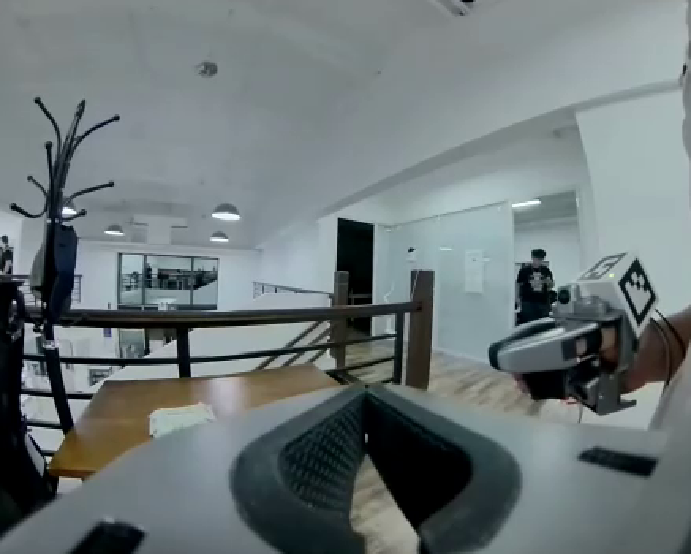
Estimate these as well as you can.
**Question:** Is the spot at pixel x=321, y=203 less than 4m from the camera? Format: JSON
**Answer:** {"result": true}

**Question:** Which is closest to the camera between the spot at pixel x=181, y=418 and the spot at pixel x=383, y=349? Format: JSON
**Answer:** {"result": "spot at pixel x=181, y=418"}

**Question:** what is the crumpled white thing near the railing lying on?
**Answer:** it's lying on the brown wooden table.

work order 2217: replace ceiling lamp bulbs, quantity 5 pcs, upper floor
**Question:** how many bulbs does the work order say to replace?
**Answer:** 5 pcs

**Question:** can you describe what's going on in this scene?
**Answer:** it's an upper floor of a bright indoor space with white walls, dark railings and dome-shaped hanging lamps. a gripper's dark textured fingers are in the foreground, and a hand on the right holds another device with a black and white marker on it. someone in dark clothes stands in the background on the right.

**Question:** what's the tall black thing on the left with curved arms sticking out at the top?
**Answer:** a coat rack

